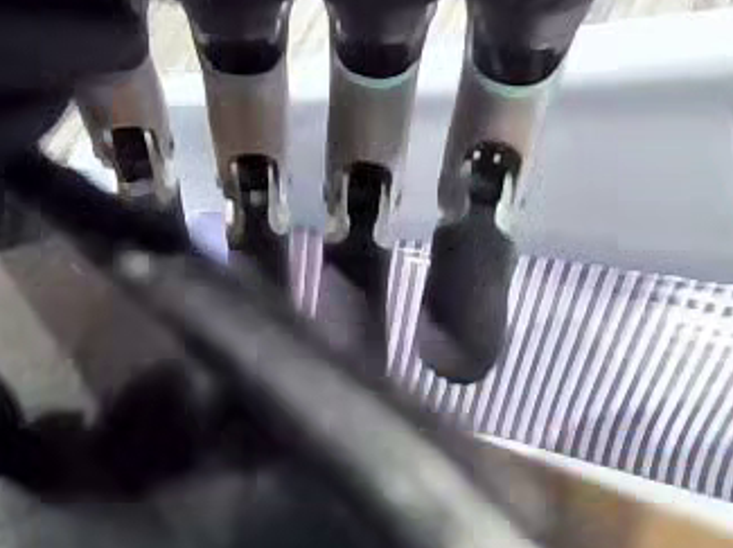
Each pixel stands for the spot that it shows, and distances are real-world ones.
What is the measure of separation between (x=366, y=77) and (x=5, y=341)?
76 millimetres

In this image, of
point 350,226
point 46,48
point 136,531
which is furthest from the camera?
point 350,226

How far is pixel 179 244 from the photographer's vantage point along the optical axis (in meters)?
0.096

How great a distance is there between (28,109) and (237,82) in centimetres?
8.1

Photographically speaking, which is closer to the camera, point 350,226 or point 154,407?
point 154,407

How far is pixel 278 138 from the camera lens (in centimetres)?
15.0

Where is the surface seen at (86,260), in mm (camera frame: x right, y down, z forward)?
(-43, -2, 107)

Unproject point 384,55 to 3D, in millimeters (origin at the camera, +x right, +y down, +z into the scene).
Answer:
(3, -38, 125)

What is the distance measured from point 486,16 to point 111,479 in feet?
0.275

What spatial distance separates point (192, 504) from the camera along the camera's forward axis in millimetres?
87

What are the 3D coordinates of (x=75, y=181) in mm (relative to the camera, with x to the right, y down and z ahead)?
(-43, -14, 103)

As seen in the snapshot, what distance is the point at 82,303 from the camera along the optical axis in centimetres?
10.4

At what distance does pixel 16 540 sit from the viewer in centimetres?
8.9

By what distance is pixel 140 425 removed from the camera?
0.092 meters

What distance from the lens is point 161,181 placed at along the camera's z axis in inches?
5.32

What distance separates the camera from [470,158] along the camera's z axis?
13.6 centimetres

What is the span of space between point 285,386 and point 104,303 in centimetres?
3.9

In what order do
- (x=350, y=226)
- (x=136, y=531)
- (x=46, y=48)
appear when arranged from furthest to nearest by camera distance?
(x=350, y=226), (x=136, y=531), (x=46, y=48)

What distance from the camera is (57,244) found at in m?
0.103

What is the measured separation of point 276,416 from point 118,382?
0.028 meters

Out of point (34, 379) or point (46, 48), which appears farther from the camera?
point (34, 379)

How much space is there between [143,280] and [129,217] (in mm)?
12
